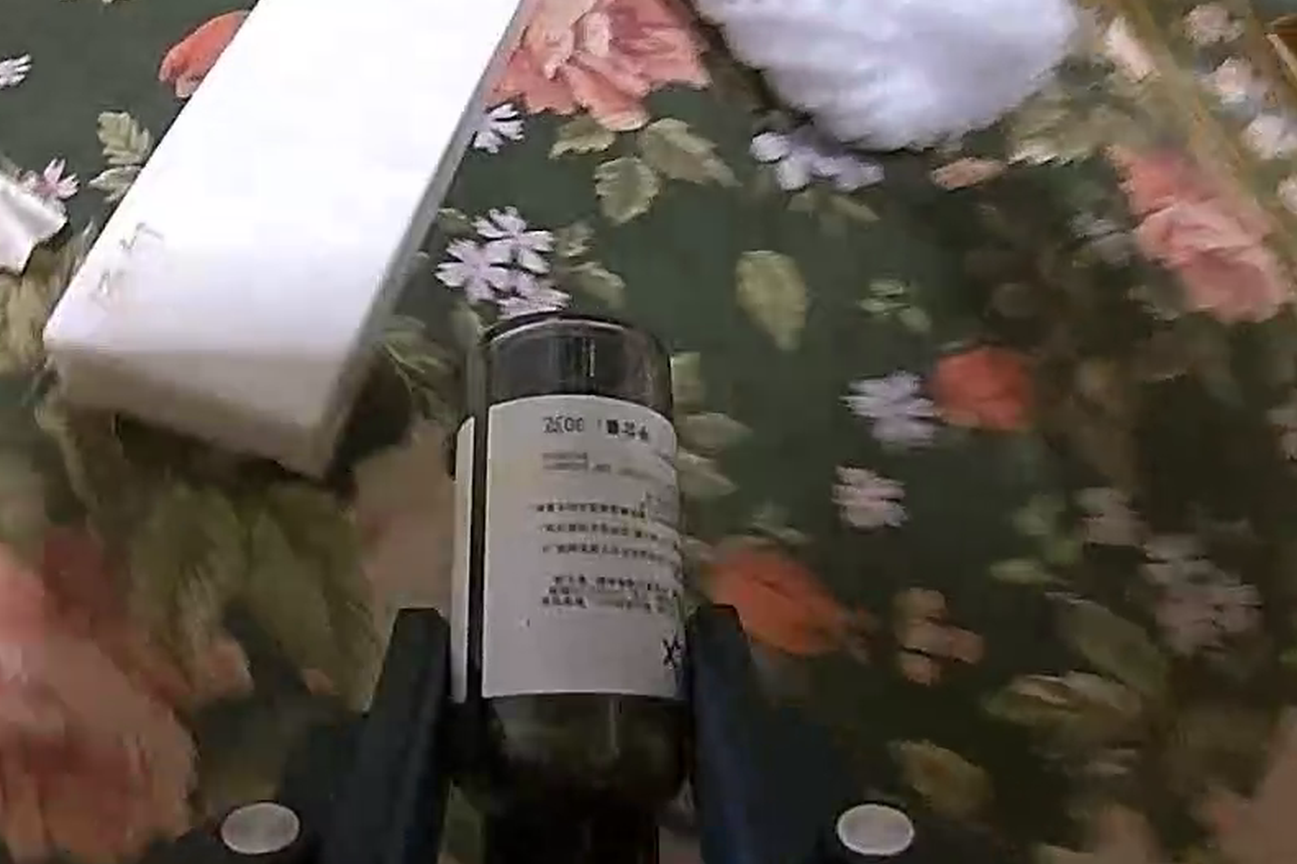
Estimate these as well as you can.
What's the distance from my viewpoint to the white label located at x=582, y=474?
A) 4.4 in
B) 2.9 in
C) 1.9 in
A
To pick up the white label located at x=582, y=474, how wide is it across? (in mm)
22 mm
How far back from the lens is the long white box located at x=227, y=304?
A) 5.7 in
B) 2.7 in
A
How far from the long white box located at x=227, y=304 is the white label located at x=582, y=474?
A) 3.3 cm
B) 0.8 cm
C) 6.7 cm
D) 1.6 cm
C
